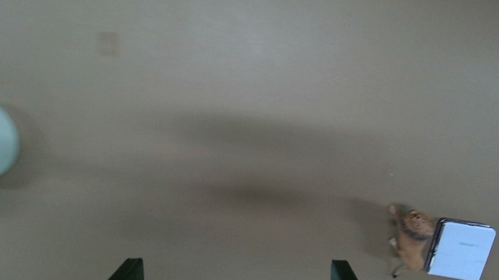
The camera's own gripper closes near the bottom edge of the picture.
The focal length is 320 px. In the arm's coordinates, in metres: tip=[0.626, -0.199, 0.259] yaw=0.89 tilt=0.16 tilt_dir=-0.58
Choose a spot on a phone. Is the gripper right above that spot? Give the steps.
Phone: pixel (459, 250)
Going straight down, the gripper lands at: (246, 145)
Error right in the picture ≈ 0.294 m
Error up in the picture ≈ -0.156 m
Picture right, in the arm's axes = (cos(yaw), sin(yaw)) = (cos(0.89), sin(0.89)) = (0.629, 0.777)
Picture up, in the arm's axes = (-sin(yaw), cos(yaw)) = (-0.777, 0.629)
Move = error right × picture right + error up × picture up = 0.294 × (0.629, 0.777) + (-0.156) × (-0.777, 0.629) = (0.306, 0.130) m
Goal = tip + move = (0.626, -0.199) + (0.306, 0.130) = (0.932, -0.069) m
Distance to move = √(0.306² + 0.130²) = 0.332 m
Lined up (within 0.02 m)? 0.332 ≥ 0.02, so no
